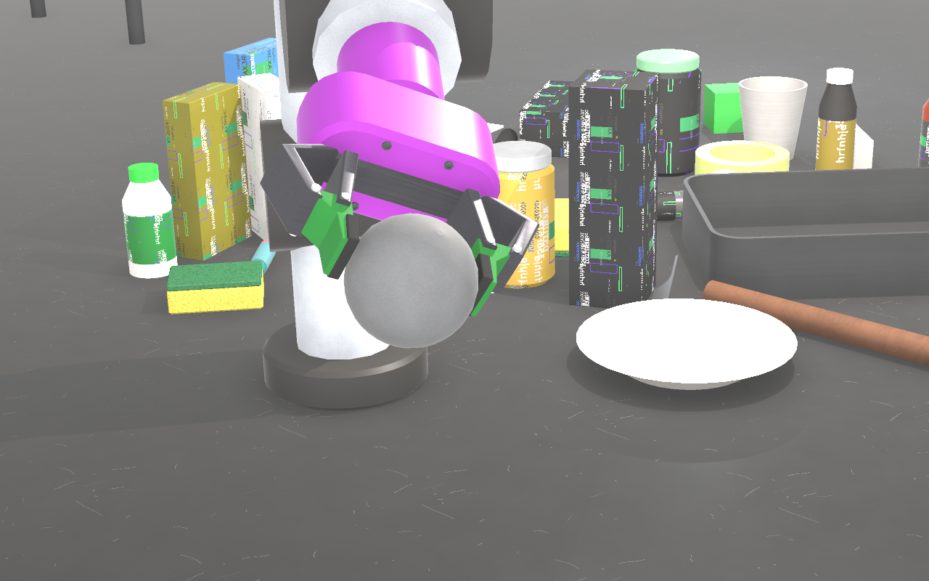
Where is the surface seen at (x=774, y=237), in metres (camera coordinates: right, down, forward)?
(0.294, -0.051, 1.450)

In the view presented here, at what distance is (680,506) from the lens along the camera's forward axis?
43.20 inches

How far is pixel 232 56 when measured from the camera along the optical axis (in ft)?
5.774

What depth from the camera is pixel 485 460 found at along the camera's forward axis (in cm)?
117.3

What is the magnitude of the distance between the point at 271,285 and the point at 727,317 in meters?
0.462

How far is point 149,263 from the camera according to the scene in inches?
61.71

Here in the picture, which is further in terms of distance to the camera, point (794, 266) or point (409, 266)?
point (794, 266)

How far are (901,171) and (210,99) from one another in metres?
0.743

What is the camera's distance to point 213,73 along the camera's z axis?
2470 mm

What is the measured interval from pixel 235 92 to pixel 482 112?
622mm

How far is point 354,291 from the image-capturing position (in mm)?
703

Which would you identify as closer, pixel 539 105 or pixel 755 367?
pixel 755 367

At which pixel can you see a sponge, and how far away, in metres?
(215, 287), 1.469 metres

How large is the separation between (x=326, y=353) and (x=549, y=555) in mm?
319

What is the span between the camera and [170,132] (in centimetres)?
158.1

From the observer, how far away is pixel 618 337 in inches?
53.93

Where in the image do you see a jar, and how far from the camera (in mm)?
(676, 107), 1828 mm

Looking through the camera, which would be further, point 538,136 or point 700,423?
point 538,136

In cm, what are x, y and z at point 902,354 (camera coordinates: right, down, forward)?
(37.8, 5.5, 131.9)
